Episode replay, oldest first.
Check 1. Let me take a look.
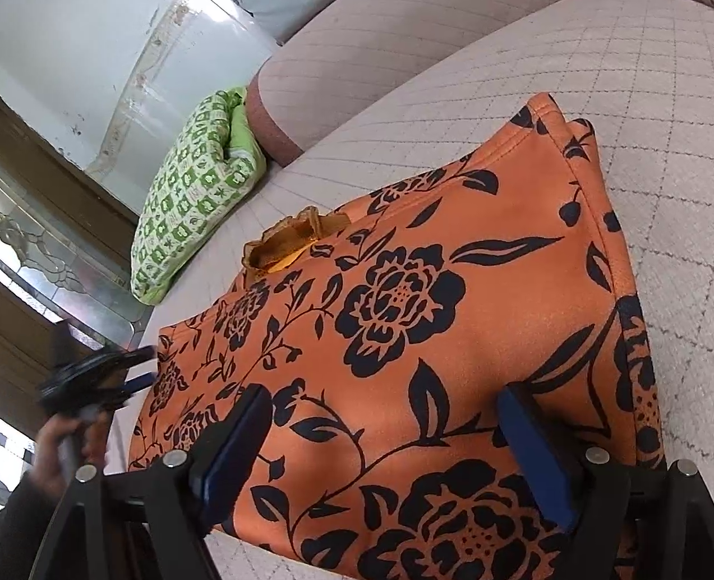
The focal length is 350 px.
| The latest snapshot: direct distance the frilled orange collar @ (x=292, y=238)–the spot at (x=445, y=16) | 0.44 metres. |
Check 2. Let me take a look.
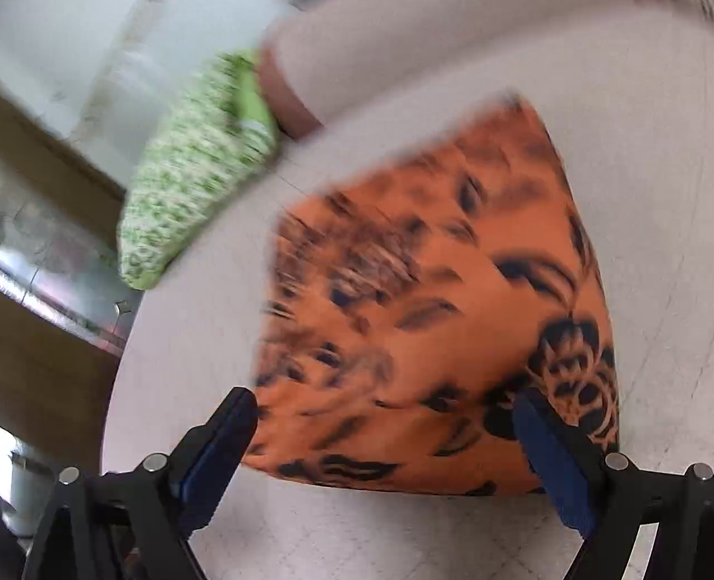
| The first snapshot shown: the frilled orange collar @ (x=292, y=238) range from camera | 0.33 metres. |
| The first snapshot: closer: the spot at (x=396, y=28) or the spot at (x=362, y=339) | The spot at (x=362, y=339). |
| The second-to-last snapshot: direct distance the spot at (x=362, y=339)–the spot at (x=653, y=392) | 0.13 metres. |
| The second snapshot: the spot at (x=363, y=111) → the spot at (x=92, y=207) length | 1.14 metres. |
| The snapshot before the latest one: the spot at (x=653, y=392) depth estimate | 0.07 metres. |
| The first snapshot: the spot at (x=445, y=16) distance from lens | 0.42 metres. |
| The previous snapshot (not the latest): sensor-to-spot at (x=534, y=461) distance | 0.07 metres. |
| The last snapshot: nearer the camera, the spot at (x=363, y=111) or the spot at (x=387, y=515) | The spot at (x=387, y=515). |
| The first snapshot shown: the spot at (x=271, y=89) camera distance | 0.61 metres. |
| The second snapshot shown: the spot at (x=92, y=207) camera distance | 1.01 metres. |
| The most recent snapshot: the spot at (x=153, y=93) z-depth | 0.90 metres. |
